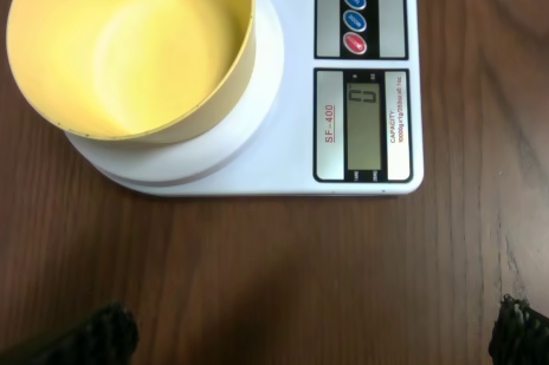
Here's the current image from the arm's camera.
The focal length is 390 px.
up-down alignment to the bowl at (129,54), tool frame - up 4.6 centimeters
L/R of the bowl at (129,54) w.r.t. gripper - left
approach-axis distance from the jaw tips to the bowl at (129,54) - 15.7 centimeters
